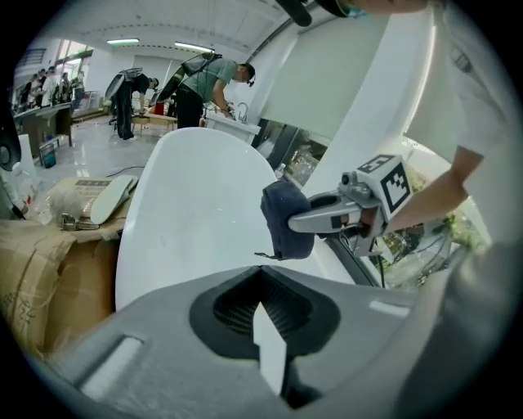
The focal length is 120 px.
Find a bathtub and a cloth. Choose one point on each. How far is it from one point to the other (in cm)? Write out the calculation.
Bathtub: at (189, 222), depth ≈ 76.2 cm
Cloth: at (283, 216), depth ≈ 18.0 cm
Offset in the image plane ≈ 52.6 cm
Depth offset = 76.2 − 18.0 = 58.2 cm
Total distance = √(offset in the image plane² + depth offset²) = √(52.6² + 58.2²) = 78.4 cm
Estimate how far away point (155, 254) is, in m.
0.333
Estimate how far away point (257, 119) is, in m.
1.580
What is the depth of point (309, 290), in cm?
6.4
